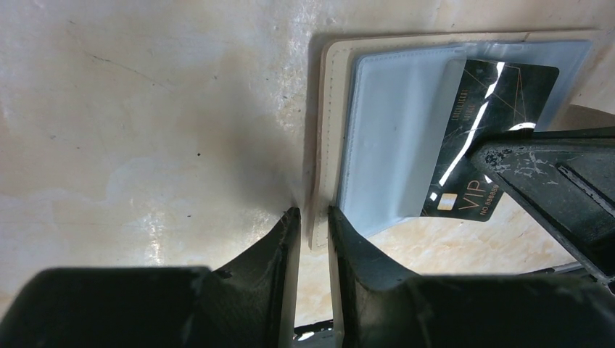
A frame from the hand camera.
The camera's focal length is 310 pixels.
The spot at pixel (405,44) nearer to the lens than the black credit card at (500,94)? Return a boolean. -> True
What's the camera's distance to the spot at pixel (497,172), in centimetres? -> Around 15.7 cm.
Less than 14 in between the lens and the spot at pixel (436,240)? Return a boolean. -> True
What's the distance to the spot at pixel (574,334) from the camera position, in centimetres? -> That's 2.9 cm.
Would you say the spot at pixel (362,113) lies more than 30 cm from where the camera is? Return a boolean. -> False
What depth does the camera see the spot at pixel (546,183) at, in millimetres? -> Close to 146 mm.
